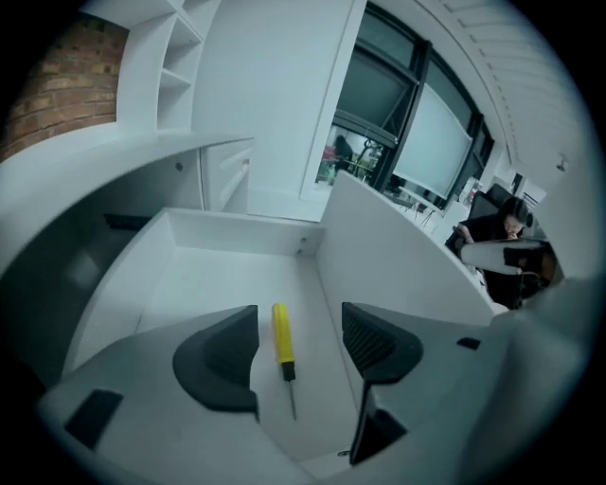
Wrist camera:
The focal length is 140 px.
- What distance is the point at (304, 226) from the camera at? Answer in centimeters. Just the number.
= 25.3
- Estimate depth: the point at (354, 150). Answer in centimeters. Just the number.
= 128.3
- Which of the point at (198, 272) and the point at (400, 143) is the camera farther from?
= point at (400, 143)
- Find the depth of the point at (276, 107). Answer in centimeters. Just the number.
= 72.7
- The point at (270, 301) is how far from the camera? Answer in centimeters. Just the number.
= 20.5
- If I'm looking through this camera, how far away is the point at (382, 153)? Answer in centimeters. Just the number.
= 134.6
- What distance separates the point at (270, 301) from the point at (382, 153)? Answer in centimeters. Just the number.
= 182.2
